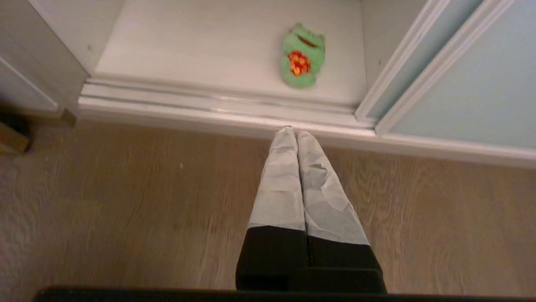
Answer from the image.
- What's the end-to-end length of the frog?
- 16.4 cm
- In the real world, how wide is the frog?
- 11.2 cm
